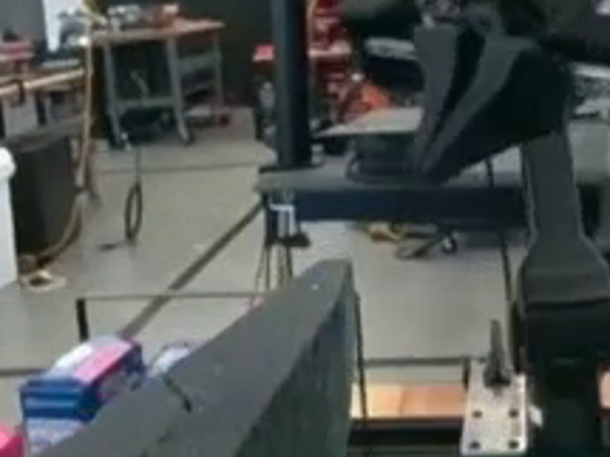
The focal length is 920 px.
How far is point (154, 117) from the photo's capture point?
6147mm

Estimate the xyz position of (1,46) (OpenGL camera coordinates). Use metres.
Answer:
(-1.734, 1.062, -5.487)

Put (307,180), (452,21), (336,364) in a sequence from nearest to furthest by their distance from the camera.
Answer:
1. (336,364)
2. (452,21)
3. (307,180)

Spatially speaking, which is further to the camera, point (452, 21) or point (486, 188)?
point (486, 188)

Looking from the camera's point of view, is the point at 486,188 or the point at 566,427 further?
the point at 486,188

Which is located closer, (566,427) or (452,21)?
(452,21)

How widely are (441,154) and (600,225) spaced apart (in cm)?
74.3

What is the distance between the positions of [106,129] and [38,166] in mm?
1577

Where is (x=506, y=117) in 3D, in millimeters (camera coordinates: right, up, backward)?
(98, 53, -434)

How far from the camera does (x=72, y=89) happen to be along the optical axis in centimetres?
554.9

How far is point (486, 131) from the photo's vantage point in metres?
0.43

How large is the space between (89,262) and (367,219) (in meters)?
3.47

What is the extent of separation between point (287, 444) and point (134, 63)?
5933 mm

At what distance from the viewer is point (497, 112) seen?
428 millimetres

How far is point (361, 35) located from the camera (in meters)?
0.49

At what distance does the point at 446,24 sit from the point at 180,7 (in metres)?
5.51

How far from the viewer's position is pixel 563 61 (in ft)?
1.38

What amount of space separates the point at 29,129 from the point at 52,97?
28.8 centimetres

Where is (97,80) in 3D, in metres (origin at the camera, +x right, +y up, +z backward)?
(-1.247, 0.913, -5.761)

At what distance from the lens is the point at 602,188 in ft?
3.91

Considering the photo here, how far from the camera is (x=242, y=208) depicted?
507.6 centimetres

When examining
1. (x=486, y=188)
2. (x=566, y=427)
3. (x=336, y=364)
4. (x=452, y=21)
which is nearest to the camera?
(x=336, y=364)

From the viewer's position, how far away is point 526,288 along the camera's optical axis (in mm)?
676
